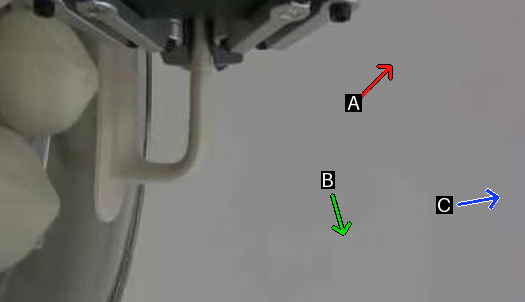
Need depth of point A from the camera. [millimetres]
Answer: approximately 471 mm
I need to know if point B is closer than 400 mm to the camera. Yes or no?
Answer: no
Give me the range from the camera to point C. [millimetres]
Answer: approximately 479 mm
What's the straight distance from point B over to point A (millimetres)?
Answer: approximately 178 mm
